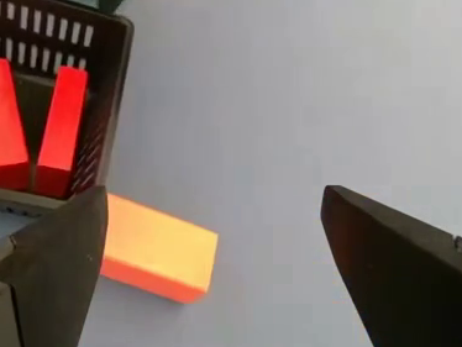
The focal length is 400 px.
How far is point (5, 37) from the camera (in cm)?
21.1
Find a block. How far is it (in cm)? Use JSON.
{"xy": [158, 253], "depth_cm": 17.3}
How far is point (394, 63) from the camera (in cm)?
36.6
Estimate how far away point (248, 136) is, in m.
0.263
